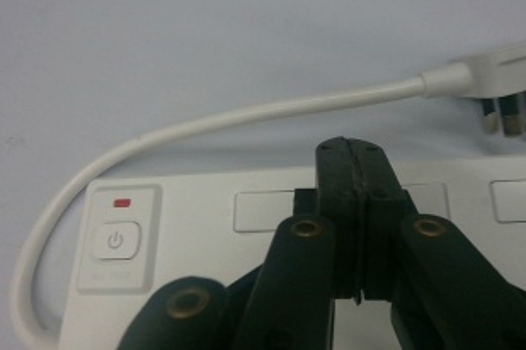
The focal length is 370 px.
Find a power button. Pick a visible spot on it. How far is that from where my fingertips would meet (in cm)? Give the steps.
Where the fingertips would meet: at (343, 168), depth ≈ 11.2 cm
Power button: at (118, 235), depth ≈ 13.4 cm
Ahead = object depth - fingertip depth = 13.4 - 11.2 = 2.2 cm
Right of the fingertips ≈ -8.0 cm
Down from the fingertips ≈ 2.6 cm
Straight-line distance = sqrt(ahead^2 + right^2 + down^2) = sqrt(2.2^2 + (-8.0)^2 + 2.6^2) = 8.7 cm
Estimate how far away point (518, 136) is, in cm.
13.7
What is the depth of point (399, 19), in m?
0.178
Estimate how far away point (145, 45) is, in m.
0.196
